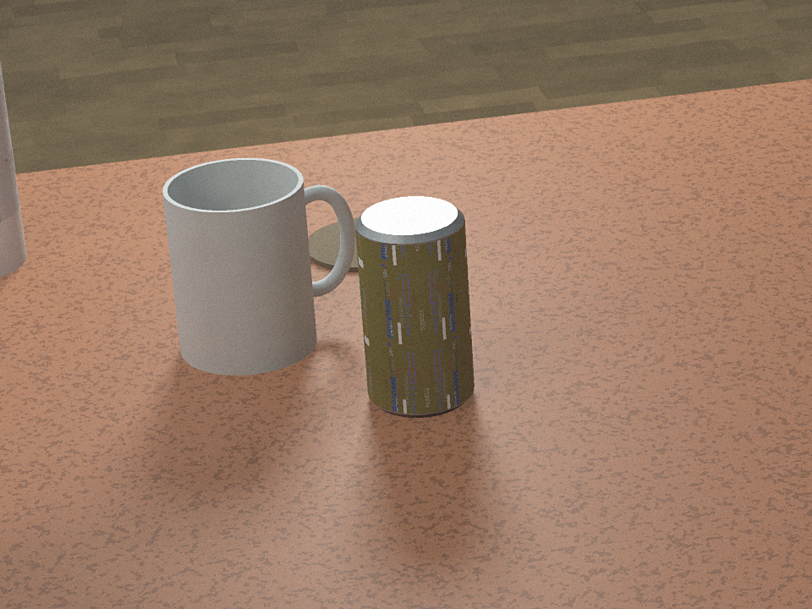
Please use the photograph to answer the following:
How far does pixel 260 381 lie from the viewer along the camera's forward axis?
160.0 cm

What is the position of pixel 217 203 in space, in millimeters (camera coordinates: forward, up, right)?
(1649, 66, -123)

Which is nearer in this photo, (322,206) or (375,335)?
(375,335)

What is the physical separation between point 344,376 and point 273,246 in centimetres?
9.5

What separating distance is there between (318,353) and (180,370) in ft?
0.293

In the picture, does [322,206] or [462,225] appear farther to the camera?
[322,206]

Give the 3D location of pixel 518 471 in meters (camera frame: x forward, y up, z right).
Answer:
(1.473, -0.097, 0.066)

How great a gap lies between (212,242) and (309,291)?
0.083 m

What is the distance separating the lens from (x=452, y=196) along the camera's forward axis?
6.078ft

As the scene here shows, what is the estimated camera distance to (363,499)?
1454 mm

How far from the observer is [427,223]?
59.14 inches

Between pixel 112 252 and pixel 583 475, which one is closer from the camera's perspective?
pixel 583 475

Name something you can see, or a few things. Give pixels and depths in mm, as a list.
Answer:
- mug [247,263]: 1576 mm

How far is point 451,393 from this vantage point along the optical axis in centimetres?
153.6

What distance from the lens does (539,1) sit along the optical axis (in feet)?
13.988

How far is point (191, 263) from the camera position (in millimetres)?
1586

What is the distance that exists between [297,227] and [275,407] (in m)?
0.116

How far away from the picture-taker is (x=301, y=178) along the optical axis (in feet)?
5.257
